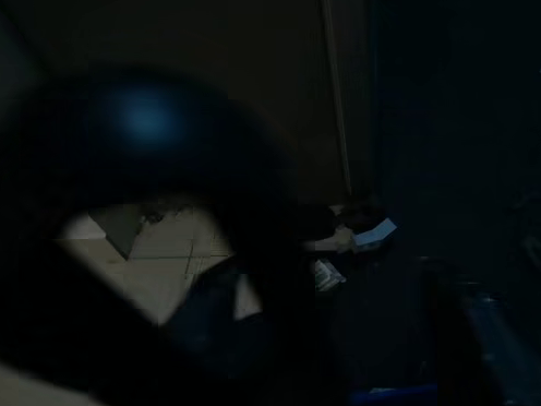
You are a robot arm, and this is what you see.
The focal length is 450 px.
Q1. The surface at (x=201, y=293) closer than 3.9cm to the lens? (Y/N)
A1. N

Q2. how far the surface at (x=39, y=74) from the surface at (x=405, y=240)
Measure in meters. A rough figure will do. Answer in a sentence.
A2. Measured in 3D, the distance from the surface at (x=39, y=74) to the surface at (x=405, y=240) is 0.73m.

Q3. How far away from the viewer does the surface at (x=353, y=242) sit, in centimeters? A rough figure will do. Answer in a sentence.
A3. The range from the camera to the surface at (x=353, y=242) is 85cm.

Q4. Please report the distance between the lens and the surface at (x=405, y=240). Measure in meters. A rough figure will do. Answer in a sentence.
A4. Looking through the camera, the surface at (x=405, y=240) is about 0.86m away.

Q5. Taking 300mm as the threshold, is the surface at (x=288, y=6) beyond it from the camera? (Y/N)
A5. Y

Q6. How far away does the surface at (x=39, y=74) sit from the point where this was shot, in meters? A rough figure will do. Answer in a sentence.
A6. In camera coordinates, the surface at (x=39, y=74) has a depth of 0.80m.

